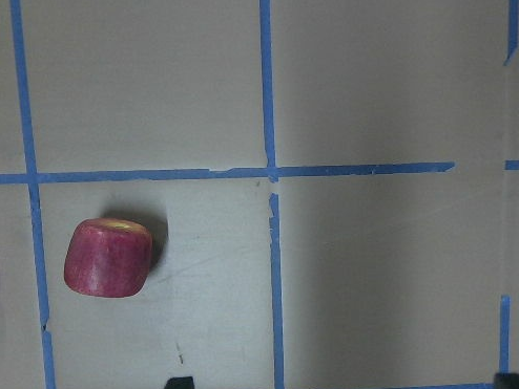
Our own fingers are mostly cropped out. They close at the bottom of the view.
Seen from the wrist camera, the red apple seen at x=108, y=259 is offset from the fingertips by 19.0 centimetres left.
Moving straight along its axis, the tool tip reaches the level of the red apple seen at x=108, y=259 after 27.8 centimetres.
